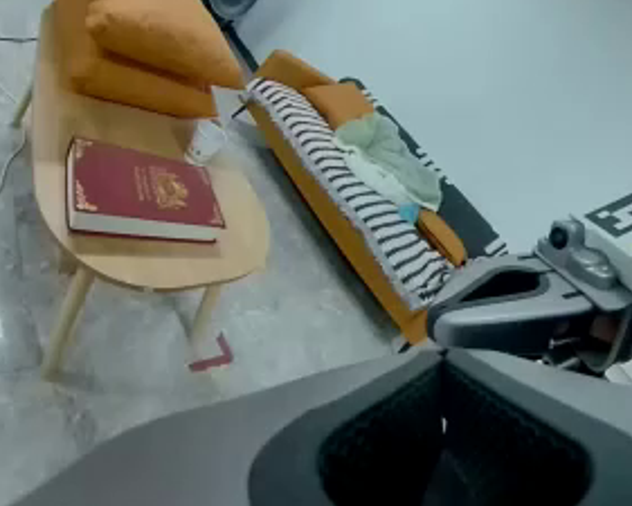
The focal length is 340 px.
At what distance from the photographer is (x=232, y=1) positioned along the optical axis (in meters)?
2.079

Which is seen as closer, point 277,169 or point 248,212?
point 248,212

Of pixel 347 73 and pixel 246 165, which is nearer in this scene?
pixel 246 165

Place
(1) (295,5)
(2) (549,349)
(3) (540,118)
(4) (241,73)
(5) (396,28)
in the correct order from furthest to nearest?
(1) (295,5) → (5) (396,28) → (3) (540,118) → (4) (241,73) → (2) (549,349)

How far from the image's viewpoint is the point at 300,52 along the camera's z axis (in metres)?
2.522

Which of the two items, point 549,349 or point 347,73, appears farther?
point 347,73

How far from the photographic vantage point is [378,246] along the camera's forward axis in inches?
56.20

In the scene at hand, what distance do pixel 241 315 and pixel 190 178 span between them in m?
0.639

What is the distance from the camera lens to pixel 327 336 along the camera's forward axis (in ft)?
4.621

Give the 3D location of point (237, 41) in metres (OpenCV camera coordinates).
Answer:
(-0.846, -1.913, 2.942)

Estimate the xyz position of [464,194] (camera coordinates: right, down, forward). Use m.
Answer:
(0.846, -0.331, 1.824)

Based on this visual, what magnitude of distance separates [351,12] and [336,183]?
1619 millimetres

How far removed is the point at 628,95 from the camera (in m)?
1.165

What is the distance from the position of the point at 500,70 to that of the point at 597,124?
0.666 meters

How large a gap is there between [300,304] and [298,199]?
0.715 meters

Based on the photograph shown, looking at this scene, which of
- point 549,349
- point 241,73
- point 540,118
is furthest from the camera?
point 540,118

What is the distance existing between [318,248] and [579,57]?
1.822 meters

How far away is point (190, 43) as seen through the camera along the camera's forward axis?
2.126 feet

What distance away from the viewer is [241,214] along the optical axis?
813 mm

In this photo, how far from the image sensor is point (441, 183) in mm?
1818

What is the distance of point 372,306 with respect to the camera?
1714 millimetres

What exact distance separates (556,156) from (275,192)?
156.2 cm

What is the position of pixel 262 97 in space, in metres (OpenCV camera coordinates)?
(-0.323, -0.813, 1.778)
